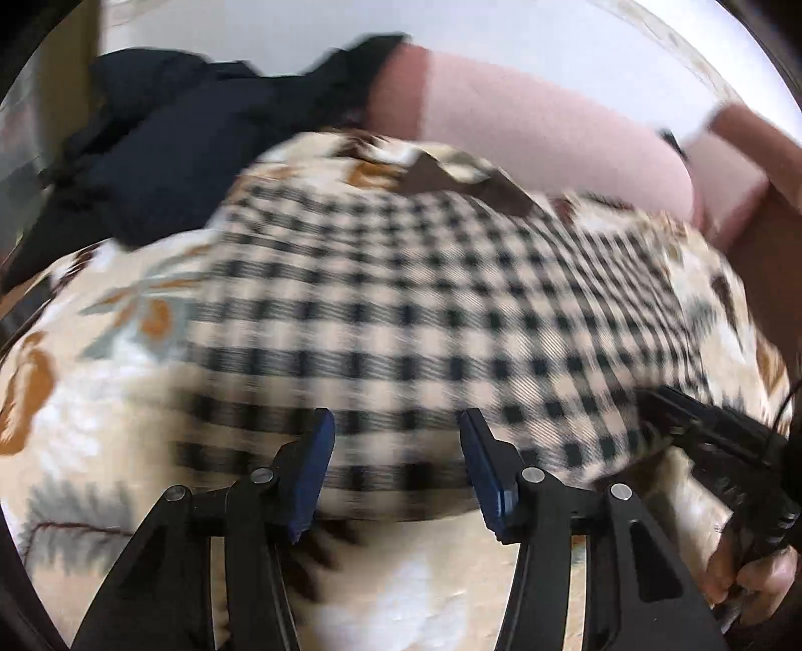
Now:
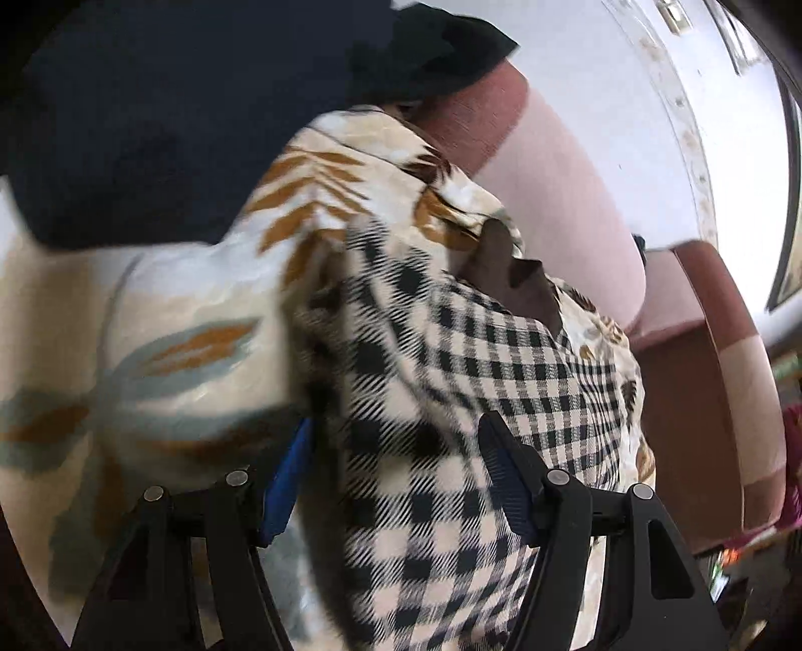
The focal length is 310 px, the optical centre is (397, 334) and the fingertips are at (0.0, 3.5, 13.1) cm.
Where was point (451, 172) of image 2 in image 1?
[376, 142]
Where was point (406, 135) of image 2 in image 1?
[327, 138]
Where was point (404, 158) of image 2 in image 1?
[329, 151]
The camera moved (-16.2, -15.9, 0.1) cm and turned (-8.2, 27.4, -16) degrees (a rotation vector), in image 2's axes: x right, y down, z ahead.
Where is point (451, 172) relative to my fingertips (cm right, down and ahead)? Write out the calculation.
Same point in image 1: (376, 142)
Lens distortion: large, but it mostly cancels out here
Corrected for the turn = (376, 142) rotated by (8.2, -27.4, 16) degrees = (279, 23)
Disparity in x = 279 − 451 = -172 px
Pixels from centre = 279 − 397 = -118 px
Depth = (focal length × move right − pixels from centre × move ahead) ÷ disparity = (310 × (-16.2) − (-118) × 0.1) ÷ (-172) = (-5022 − (-11.8)) ÷ (-172) = -5010.2 ÷ (-172) = 29.1 cm
Right of the camera ≈ 5.7 cm
Down from the camera ≈ -17.1 cm
From the fingertips = (right, down, depth) − fingertips = (5.7, -17.1, 29.1) − (0.0, 3.5, 13.1) = (5.7, -20.6, 16.0) cm
Between the fingers? no
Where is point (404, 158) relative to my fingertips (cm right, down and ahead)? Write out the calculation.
Same point in image 1: (329, 151)
Lens distortion: large, but it mostly cancels out here
Corrected for the turn = (329, 151) rotated by (8.2, -27.4, 16) degrees = (209, -10)
Disparity in x = 209 − 404 = -195 px
Pixels from centre = 209 − 397 = -188 px
Depth = (focal length × move right − pixels from centre × move ahead) ÷ disparity = (310 × (-16.2) − (-188) × 0.1) ÷ (-195) = (-5022 − (-18.8)) ÷ (-195) = -5003.2 ÷ (-195) = 25.7 cm
Right of the camera ≈ 0.7 cm
Down from the camera ≈ -16.4 cm
From the fingertips = (right, down, depth) − fingertips = (0.7, -16.4, 25.7) − (0.0, 3.5, 13.1) = (0.7, -19.9, 12.6) cm
Between the fingers? no
